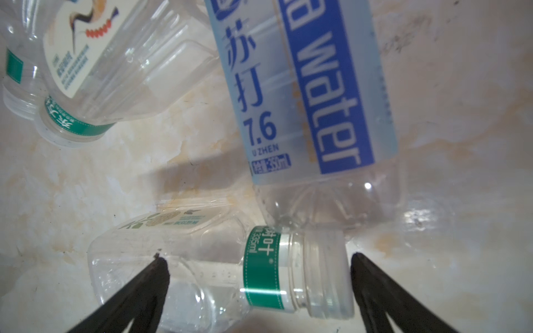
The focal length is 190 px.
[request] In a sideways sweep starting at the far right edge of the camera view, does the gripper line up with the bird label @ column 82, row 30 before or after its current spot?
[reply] After.
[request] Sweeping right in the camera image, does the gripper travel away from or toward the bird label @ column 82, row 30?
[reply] Away from.
